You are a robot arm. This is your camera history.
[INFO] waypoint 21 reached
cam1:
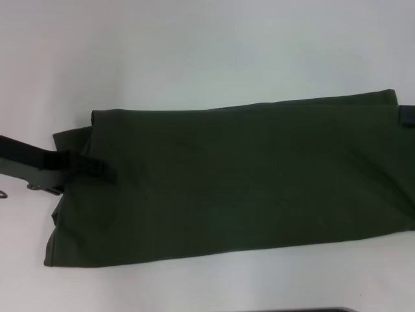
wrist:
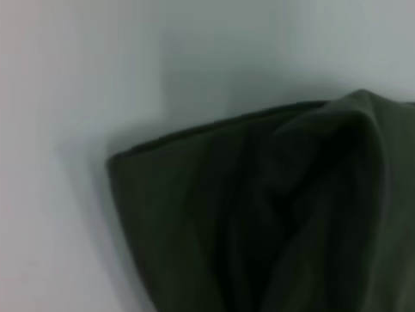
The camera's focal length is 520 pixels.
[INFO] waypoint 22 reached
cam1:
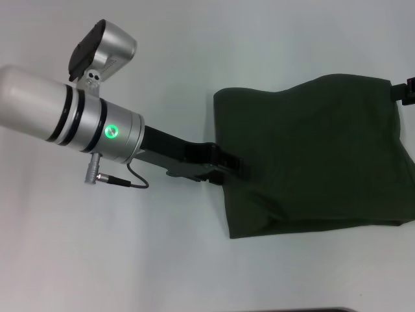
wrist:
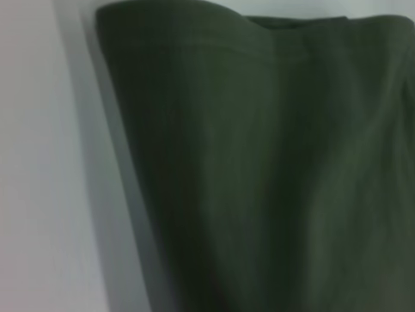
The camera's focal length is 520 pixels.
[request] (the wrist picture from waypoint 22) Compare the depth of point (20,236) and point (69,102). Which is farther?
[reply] point (69,102)
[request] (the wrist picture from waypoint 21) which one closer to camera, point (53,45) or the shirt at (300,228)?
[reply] point (53,45)
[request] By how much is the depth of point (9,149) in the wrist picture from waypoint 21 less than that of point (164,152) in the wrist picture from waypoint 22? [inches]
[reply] 2.1 in
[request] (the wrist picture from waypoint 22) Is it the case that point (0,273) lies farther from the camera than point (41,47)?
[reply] no
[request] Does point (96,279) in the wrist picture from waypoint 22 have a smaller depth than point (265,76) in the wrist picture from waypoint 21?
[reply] yes
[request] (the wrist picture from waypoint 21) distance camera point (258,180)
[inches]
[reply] 7.5 in
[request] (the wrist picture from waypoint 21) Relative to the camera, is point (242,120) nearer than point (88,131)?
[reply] no
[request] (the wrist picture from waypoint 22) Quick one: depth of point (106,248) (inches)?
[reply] 7.3 in
